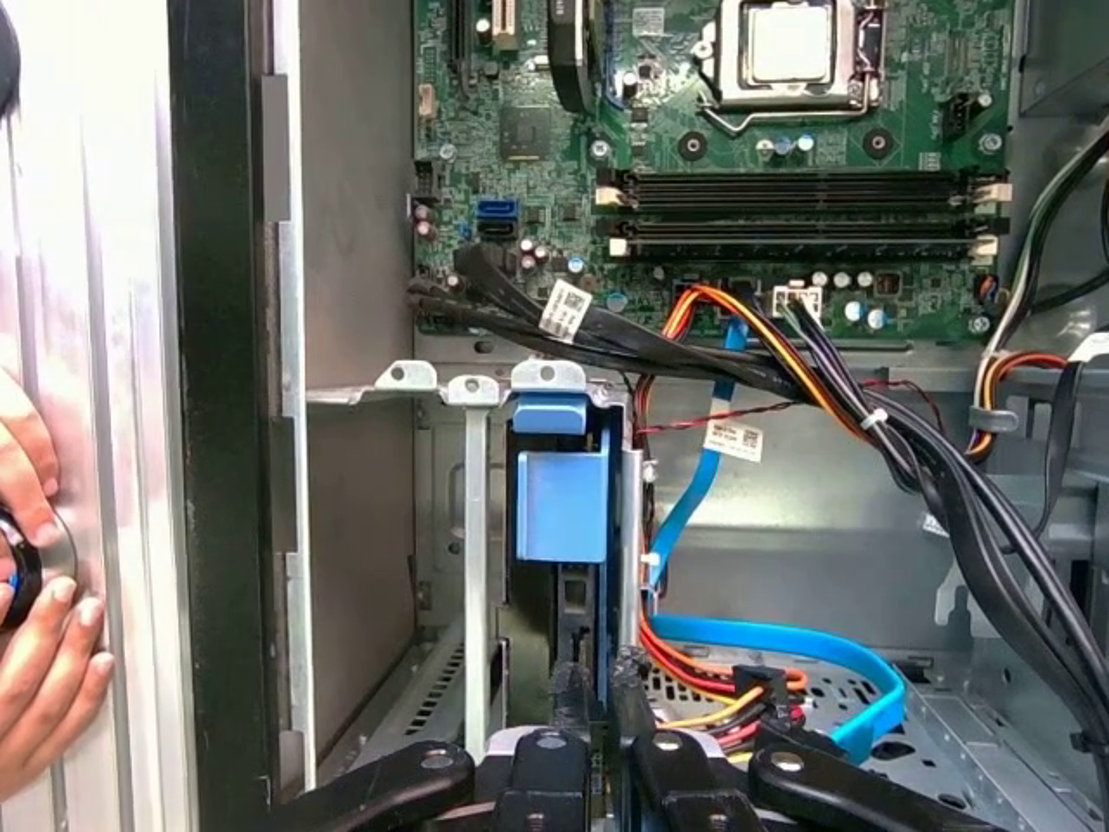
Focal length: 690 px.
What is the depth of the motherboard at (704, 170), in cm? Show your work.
Physical size: about 23.9 cm
Opposite edges: (415, 170), (1005, 170)
Apparent size = 1005 - 415 = 590 px
Distance = focal length * physical size / apparent size = 690 * 23.9 / 590 = 28.0 cm
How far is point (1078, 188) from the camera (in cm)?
27.4
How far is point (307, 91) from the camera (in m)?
0.209
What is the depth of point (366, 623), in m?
0.257
